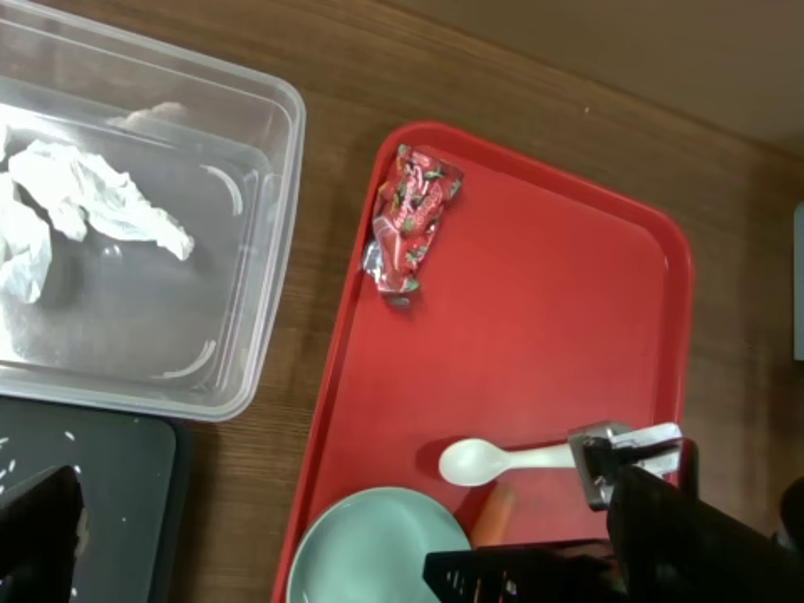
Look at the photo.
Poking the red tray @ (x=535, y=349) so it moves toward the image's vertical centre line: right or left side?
right

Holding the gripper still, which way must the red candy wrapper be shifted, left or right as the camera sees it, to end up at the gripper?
left

